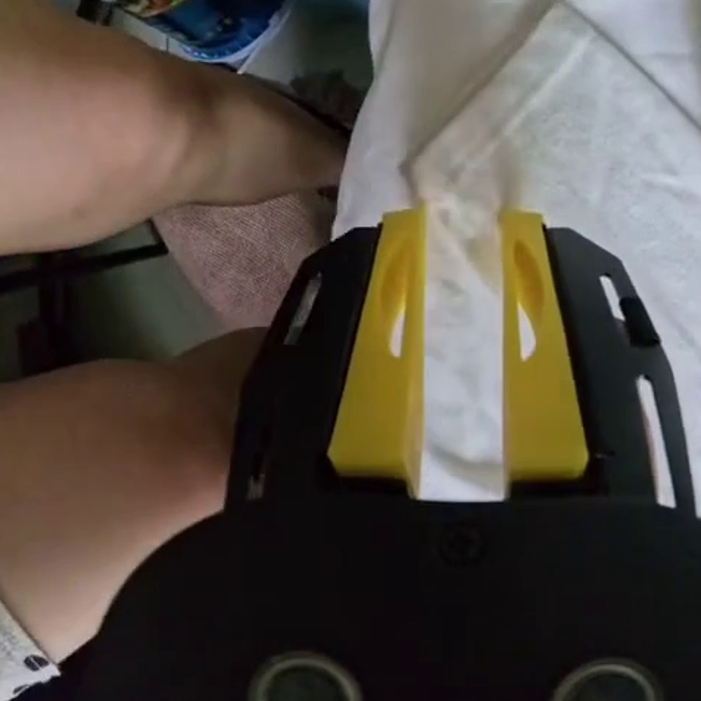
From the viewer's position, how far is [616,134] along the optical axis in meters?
0.158

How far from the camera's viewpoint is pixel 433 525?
55 millimetres

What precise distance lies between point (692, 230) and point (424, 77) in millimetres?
172

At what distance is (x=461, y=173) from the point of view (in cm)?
19.5

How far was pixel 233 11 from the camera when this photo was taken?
0.574m

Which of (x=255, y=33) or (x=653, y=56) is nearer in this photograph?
(x=653, y=56)

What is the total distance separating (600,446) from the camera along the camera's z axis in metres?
0.060

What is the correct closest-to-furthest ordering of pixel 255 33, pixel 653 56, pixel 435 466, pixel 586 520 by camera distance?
pixel 586 520 < pixel 653 56 < pixel 435 466 < pixel 255 33

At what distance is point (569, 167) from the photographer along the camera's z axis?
0.172 m

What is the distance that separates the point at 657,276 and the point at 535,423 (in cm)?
17.2

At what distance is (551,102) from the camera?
0.165 meters

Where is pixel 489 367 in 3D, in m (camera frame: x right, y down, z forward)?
(0.076, 0.011, 0.226)

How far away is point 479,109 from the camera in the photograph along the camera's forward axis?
17.9 centimetres

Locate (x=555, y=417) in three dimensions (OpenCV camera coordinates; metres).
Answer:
(0.034, 0.013, 0.066)

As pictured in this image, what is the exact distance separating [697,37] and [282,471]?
0.863 feet

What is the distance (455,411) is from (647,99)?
20.7 centimetres

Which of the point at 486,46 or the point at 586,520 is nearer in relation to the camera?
the point at 586,520

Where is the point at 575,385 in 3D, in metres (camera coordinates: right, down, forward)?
(0.040, 0.008, 0.069)

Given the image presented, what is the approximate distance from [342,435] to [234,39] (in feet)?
2.792

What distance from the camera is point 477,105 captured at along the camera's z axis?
179mm

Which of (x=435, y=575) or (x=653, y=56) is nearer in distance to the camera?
(x=435, y=575)

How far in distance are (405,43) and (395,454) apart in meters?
0.223

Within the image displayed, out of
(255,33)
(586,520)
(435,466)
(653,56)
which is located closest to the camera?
(586,520)
